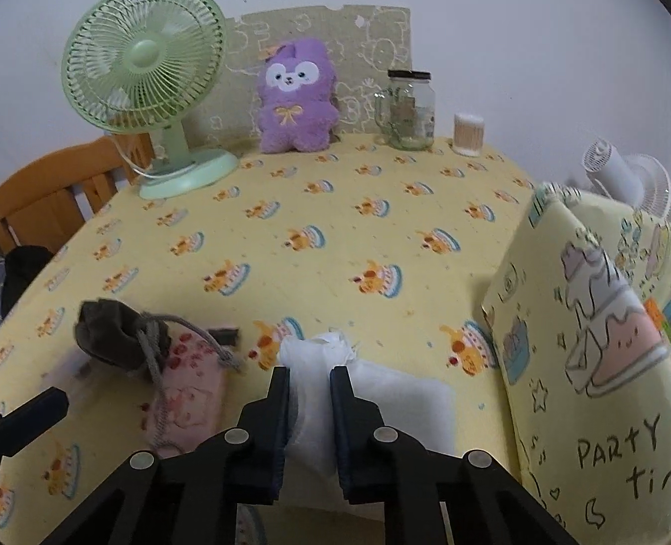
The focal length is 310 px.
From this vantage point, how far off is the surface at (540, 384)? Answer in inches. 3.9in
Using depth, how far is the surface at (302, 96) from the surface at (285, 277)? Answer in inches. 14.1in
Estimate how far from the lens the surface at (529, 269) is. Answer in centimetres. 12.2cm
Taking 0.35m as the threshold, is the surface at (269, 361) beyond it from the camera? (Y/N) N
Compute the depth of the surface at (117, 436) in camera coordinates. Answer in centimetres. 12.3cm
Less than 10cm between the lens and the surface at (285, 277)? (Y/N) N
